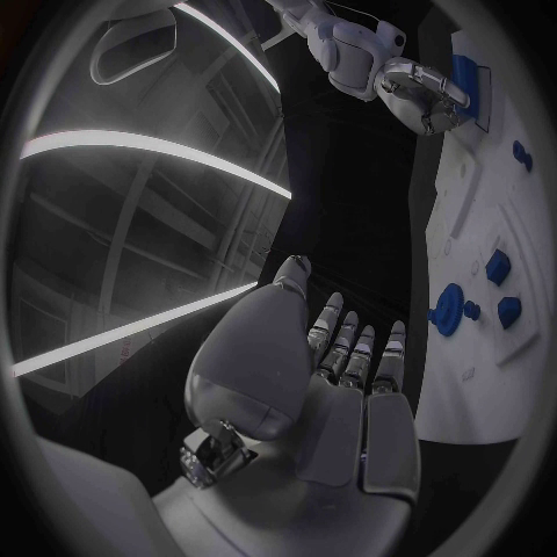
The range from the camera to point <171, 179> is 1.7 m.
